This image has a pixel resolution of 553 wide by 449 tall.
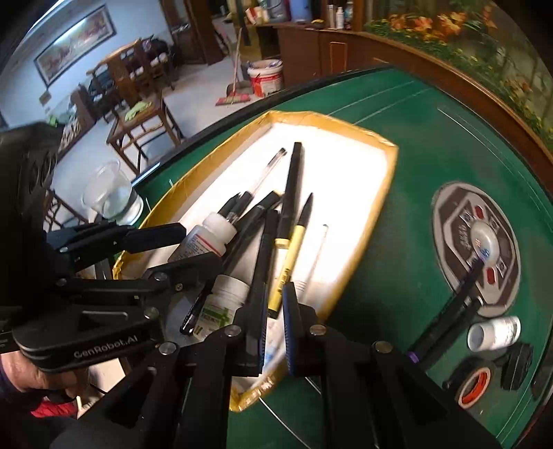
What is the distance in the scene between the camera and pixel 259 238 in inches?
8.18

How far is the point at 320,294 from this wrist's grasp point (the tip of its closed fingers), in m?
0.063

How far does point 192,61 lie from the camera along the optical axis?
9.057 feet

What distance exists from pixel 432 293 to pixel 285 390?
0.549 ft

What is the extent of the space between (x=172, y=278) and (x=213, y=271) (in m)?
0.034

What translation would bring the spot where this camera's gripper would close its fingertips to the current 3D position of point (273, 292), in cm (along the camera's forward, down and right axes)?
(4.7, 1.5, -0.3)

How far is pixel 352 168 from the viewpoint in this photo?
23.2cm

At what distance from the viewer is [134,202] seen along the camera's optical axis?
0.242 m

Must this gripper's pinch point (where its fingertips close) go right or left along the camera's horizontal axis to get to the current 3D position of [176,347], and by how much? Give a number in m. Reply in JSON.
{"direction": "left", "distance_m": 0.038}

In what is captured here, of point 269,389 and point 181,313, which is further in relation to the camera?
point 181,313

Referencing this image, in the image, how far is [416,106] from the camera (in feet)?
1.013

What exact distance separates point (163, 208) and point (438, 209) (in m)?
0.321

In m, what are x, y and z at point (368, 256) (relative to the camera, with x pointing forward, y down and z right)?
(0.192, 0.024, 0.090)

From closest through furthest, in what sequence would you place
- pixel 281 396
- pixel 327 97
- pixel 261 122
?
pixel 281 396, pixel 261 122, pixel 327 97

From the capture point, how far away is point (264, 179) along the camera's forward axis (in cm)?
24.3

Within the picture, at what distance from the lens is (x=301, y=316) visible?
91mm

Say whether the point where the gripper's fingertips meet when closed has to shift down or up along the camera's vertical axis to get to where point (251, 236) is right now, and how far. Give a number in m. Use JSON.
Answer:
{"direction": "up", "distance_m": 0.033}

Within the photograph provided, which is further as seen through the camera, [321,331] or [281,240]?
[281,240]

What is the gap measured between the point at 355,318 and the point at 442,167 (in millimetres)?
254

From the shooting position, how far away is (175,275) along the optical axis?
114mm

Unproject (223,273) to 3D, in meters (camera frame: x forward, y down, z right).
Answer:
(0.188, 0.037, -0.048)

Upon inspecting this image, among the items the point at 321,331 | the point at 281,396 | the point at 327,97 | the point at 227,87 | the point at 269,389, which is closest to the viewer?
the point at 321,331

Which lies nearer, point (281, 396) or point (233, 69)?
point (281, 396)

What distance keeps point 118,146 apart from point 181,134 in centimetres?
61.3

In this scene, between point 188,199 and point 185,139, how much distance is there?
1.624 metres

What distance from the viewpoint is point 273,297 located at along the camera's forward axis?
173mm

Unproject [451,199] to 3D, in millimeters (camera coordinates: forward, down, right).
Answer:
(206, -43, 233)
